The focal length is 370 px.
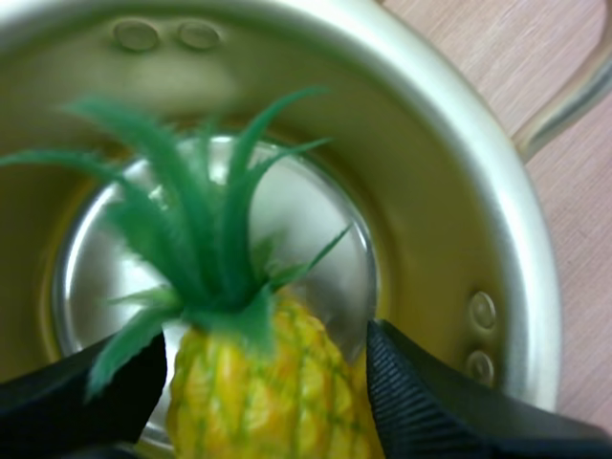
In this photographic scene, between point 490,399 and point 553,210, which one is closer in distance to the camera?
point 490,399

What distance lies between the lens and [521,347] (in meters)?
0.080

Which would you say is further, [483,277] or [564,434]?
[483,277]

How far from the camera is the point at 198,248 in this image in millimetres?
97

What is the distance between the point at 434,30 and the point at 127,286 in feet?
0.530

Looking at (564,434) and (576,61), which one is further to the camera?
(576,61)

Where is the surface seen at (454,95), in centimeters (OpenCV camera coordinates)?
(3.0, -2.9, 7.7)

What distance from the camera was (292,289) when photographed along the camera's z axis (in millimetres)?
149

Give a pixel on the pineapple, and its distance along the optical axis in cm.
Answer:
(272, 392), 8.5 cm

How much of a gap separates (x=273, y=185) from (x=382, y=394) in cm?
8.5

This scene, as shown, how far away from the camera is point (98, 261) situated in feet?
0.467

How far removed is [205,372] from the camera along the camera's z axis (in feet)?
0.291

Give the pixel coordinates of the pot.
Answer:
[440, 183]

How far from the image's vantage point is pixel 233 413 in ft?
0.276

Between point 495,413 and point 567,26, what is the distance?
171 millimetres

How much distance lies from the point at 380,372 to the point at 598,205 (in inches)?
5.12

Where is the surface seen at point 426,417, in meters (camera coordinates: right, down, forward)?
(0.023, 0.035, 0.070)

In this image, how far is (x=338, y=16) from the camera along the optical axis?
76mm

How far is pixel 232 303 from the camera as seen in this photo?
102 mm
